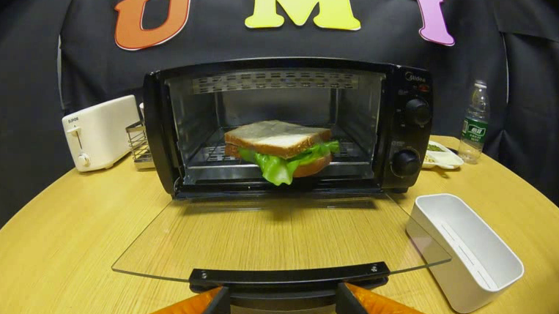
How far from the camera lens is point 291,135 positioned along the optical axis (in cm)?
27.4

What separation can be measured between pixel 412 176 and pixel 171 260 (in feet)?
0.99

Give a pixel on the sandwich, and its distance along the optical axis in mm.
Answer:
[280,148], 242 mm

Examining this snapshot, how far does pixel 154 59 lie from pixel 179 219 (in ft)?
1.83

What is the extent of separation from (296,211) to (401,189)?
15.6 cm

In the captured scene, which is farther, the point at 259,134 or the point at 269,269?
the point at 259,134

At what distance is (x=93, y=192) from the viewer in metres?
0.33

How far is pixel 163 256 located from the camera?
0.20 meters

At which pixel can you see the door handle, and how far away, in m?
(289,277), 0.137 m

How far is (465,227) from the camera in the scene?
0.586 ft

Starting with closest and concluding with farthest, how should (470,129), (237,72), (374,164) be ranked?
(237,72) → (374,164) → (470,129)

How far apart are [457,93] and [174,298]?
0.94 metres

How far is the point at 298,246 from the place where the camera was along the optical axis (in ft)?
0.71

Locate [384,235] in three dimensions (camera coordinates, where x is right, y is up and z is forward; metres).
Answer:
(0.115, -0.094, 0.222)

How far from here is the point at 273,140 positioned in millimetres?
260

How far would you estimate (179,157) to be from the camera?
0.28 m

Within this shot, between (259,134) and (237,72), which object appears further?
(259,134)

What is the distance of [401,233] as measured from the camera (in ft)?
0.73

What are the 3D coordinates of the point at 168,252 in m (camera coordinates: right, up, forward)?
(-0.119, -0.110, 0.208)
